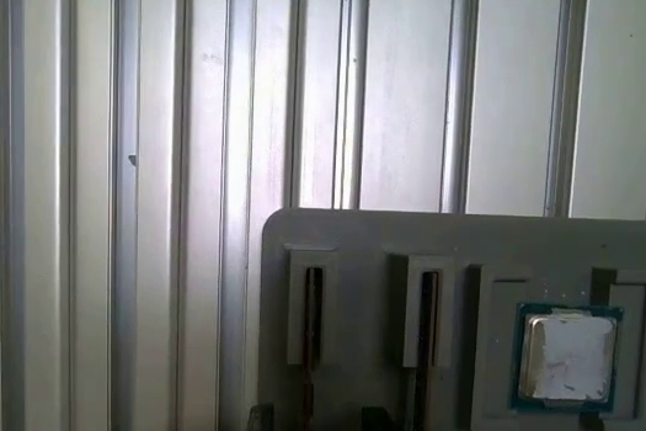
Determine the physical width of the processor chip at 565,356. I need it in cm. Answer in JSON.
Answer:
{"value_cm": 3.3}
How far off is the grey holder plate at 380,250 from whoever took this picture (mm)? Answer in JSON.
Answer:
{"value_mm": 167}
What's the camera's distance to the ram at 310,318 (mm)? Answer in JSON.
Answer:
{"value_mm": 148}
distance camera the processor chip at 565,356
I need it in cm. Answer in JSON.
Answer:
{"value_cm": 16.2}
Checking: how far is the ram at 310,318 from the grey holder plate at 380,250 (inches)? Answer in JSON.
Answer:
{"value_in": 1.5}
